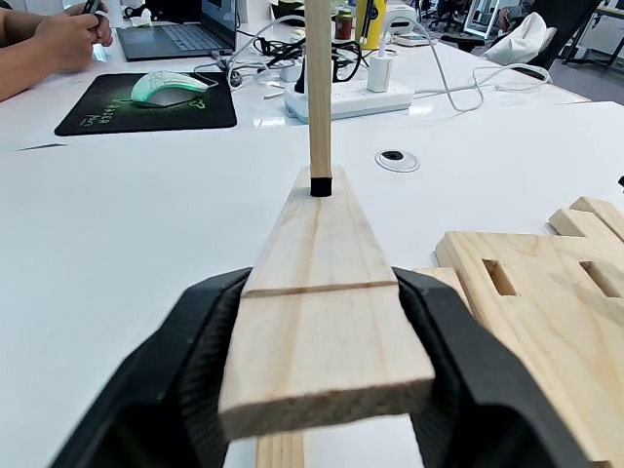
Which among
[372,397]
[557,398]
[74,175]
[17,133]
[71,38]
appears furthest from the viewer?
[71,38]

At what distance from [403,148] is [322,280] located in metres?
0.397

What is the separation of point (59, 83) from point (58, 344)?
1.946 ft

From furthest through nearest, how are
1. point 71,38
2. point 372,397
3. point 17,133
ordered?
point 71,38 → point 17,133 → point 372,397

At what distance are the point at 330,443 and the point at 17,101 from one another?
0.681 m

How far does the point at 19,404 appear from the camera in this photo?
163 mm

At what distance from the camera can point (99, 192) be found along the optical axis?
1.009ft

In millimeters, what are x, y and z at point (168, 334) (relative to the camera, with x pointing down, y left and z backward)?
(16, 31, -62)

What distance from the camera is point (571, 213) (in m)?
0.296

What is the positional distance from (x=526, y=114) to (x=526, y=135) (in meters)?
0.104

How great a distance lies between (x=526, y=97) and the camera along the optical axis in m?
0.617

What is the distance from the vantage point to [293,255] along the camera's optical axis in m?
0.090

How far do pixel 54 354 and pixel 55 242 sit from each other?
117 mm

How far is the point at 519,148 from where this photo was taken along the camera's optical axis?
441 mm

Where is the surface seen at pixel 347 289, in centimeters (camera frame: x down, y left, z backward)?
(0.9, -0.8, -7.6)

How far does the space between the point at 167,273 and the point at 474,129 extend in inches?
19.78

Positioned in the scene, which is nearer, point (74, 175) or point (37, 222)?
point (37, 222)

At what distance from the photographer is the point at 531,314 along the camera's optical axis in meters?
0.201

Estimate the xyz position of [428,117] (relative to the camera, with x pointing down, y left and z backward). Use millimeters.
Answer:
(-239, -190, -511)

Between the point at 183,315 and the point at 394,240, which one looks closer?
the point at 183,315

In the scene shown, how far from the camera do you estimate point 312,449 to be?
0.512 feet

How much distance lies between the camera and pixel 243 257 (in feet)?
0.838
